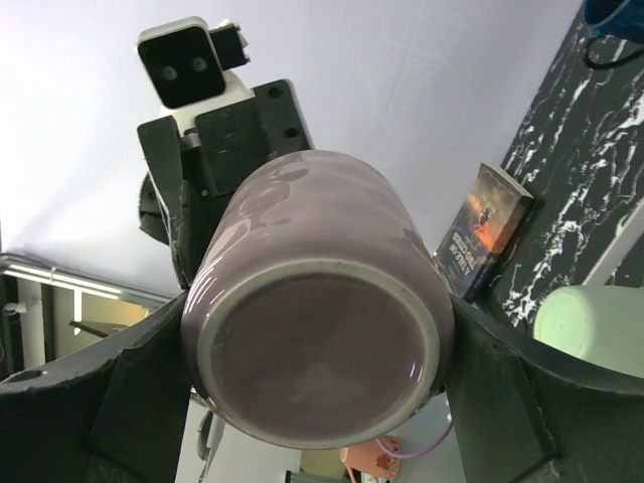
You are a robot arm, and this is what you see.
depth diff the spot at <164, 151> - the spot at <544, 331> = -4.7 centimeters
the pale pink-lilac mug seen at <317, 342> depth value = 11.2 centimeters
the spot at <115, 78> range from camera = 67.9 centimeters
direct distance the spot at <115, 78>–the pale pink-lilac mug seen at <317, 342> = 74.6 centimeters
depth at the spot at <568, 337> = 23.2 centimeters
